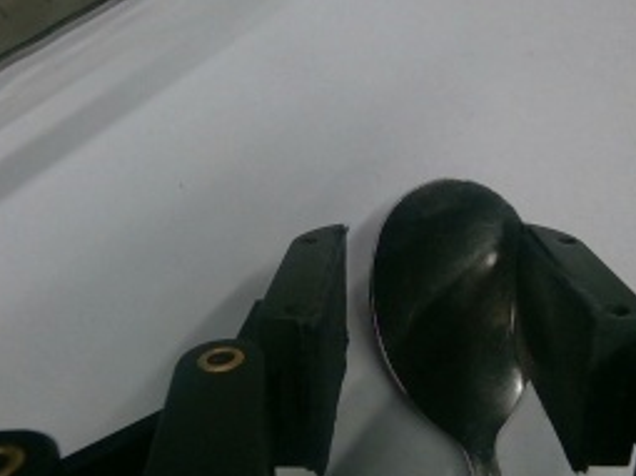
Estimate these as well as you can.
Work out how far the spot at pixel column 350, row 190 is from the camera's viewpoint.
Answer:
126 mm.
Estimate how far from the lens the spot at pixel column 342, row 130 is.
Answer:
134 mm.
Is the spot at pixel column 93, row 397 nearer than 56 mm to the camera or not? Answer yes or no.
Answer:
No.
Between the spot at pixel column 480, row 337 and the spot at pixel column 400, row 18, which is at greater depth?
Answer:
The spot at pixel column 400, row 18.
What depth does the camera see the spot at pixel column 564, row 1 at?
Answer:
154 mm.
Compute the depth of the spot at pixel column 619, row 228 in camera coordinates.
Answer:
122 mm.
